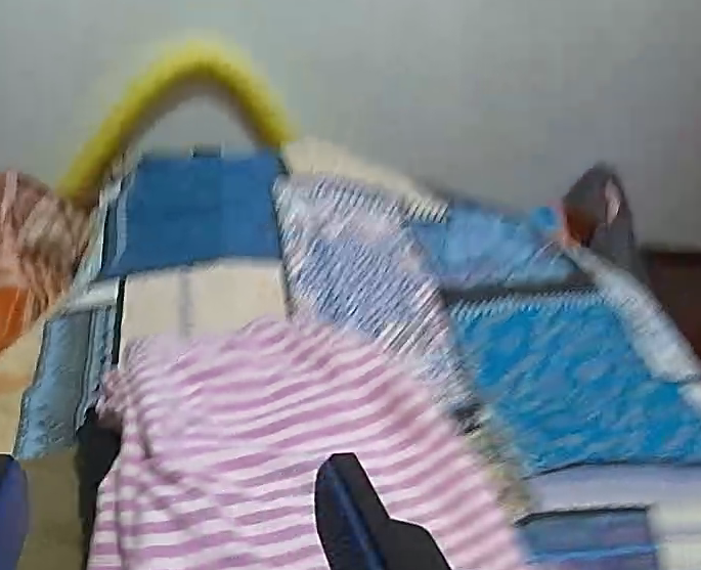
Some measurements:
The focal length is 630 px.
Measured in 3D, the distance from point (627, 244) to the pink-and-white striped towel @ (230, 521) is five feet.
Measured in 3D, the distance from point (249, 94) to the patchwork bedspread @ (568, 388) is four feet.
